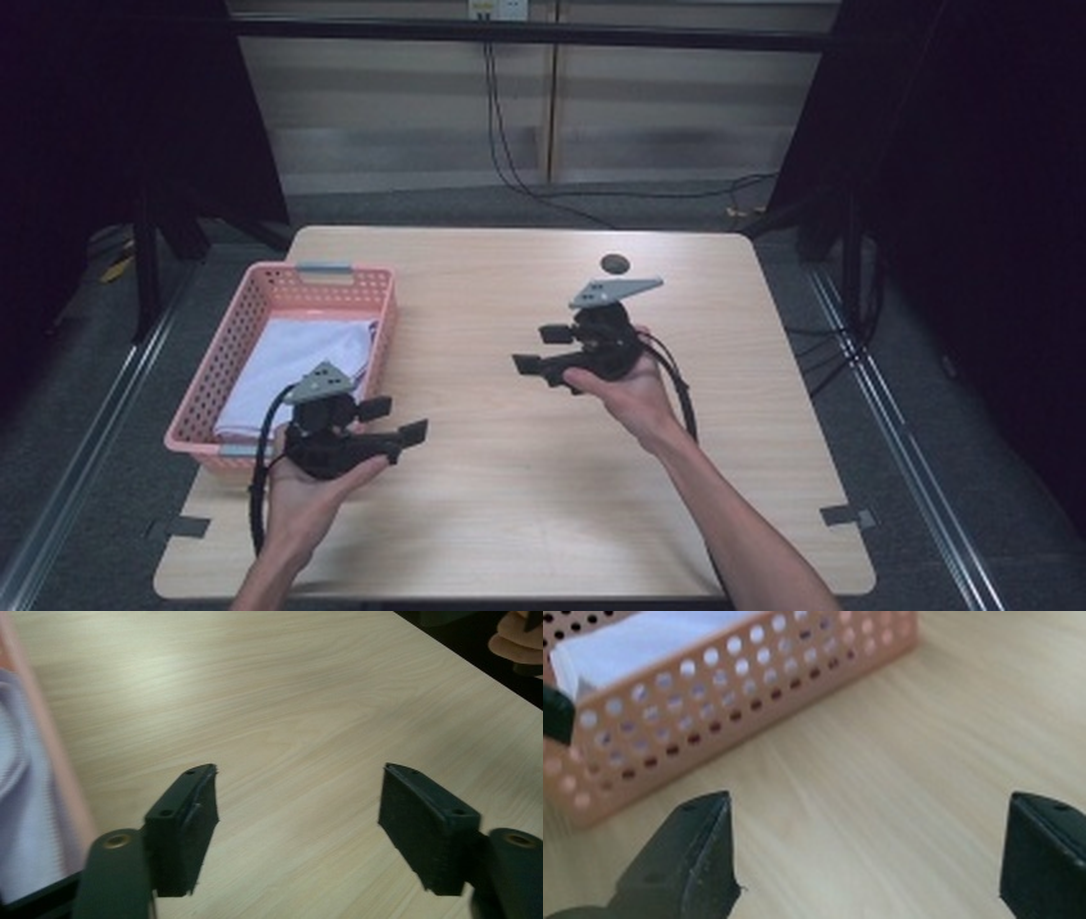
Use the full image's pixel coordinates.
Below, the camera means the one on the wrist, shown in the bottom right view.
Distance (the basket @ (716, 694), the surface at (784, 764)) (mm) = 59
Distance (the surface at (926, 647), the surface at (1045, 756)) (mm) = 135
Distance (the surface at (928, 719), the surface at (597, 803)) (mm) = 212
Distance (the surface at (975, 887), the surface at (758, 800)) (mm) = 135
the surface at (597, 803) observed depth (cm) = 31.1
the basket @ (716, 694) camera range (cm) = 31.1
